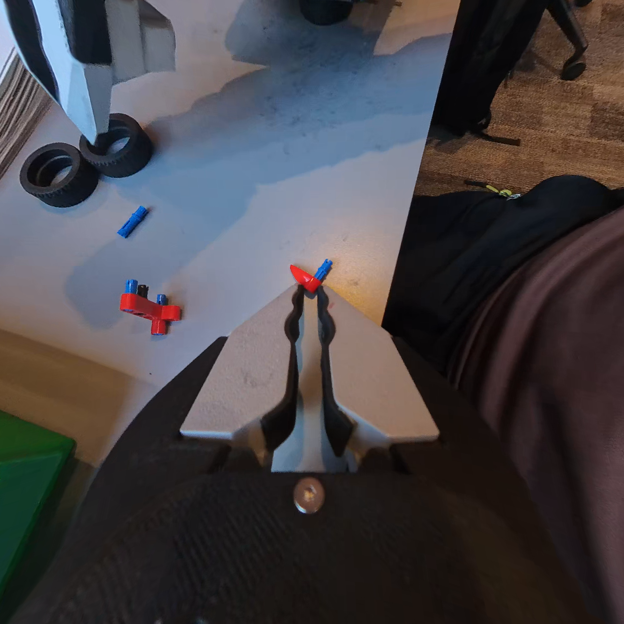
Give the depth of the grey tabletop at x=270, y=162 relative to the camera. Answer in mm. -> 180
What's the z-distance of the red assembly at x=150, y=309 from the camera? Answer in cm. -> 14.1
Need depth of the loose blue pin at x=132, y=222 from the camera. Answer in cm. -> 17.0
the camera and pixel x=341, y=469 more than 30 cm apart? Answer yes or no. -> No
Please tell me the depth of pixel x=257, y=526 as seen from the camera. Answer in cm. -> 4.6
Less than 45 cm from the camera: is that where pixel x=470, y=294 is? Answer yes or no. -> Yes
